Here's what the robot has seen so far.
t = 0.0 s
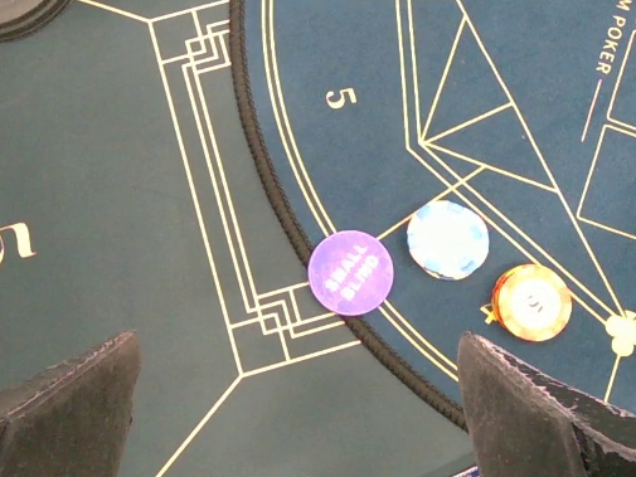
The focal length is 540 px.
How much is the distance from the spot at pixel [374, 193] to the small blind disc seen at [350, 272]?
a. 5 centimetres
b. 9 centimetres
a
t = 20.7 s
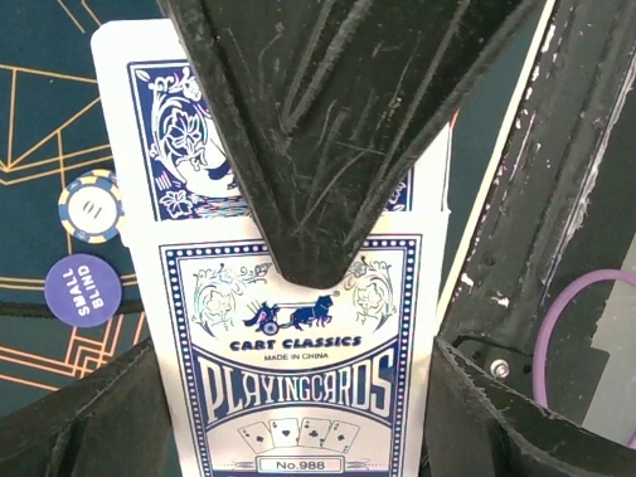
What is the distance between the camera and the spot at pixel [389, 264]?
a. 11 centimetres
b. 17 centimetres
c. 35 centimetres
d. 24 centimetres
a
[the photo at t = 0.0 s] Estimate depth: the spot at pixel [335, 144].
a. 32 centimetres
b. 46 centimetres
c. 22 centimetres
a
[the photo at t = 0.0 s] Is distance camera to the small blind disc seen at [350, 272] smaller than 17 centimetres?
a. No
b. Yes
a
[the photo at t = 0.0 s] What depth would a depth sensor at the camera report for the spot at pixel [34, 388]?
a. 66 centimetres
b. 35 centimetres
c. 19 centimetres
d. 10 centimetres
d
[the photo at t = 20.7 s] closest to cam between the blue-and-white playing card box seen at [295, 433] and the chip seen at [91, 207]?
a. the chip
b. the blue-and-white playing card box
b
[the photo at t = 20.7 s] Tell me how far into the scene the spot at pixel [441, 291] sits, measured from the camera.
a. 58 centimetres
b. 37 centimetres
b
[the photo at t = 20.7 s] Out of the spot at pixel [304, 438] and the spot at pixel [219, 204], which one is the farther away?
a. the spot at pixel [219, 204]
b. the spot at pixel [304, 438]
b
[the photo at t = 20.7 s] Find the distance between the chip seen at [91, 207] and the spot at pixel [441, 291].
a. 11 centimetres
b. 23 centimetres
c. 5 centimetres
b
